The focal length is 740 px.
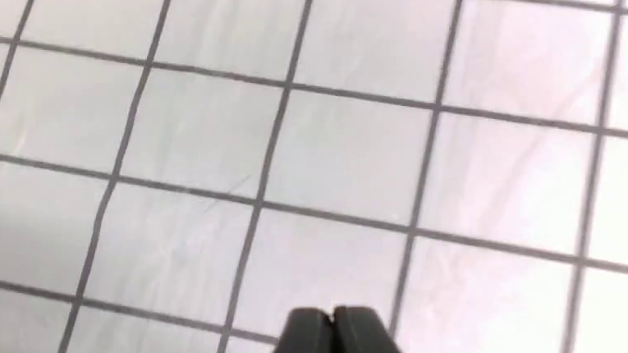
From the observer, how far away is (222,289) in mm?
229

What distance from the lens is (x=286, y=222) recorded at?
231 millimetres

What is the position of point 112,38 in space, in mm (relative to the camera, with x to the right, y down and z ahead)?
(-70, -48, 257)

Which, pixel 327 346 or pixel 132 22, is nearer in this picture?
pixel 327 346

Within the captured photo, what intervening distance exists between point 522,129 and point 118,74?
13.4cm

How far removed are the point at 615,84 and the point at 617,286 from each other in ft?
0.203

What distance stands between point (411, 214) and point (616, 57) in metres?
0.080

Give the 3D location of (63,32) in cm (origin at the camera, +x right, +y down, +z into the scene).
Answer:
(-8.8, -5.1, 26.0)

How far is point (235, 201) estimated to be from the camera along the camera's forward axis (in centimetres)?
23.6

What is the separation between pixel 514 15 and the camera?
0.239 metres

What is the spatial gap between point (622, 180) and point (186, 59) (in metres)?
0.143

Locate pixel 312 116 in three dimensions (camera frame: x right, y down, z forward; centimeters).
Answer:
(-0.1, -2.0, 24.0)

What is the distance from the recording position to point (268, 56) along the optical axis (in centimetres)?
24.7

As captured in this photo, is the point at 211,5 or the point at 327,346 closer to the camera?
the point at 327,346

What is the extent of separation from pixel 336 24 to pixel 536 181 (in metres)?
0.082

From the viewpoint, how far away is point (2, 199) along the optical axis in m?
0.247

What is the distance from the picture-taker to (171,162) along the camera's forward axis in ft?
0.794

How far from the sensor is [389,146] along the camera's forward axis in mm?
234

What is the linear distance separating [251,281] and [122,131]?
67 millimetres

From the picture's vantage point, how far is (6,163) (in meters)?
0.252
